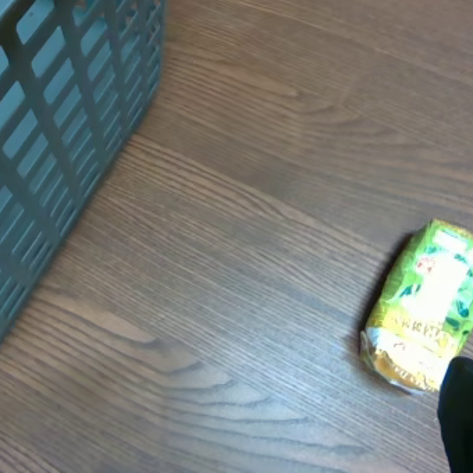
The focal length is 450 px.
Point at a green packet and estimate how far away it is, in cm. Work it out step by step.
Location: (423, 317)
Edge pixels: (390, 382), (466, 231)
Span in pixels = sqrt((466 - 390)**2 + (382 - 231)**2) = 169 px
True span ~ 13.9 cm
Depth = focal length * true span / span in pixels = 450 * 13.9 / 169 = 37.0 cm
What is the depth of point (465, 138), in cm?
44.4
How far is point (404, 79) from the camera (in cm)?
46.8
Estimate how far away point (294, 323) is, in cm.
37.9
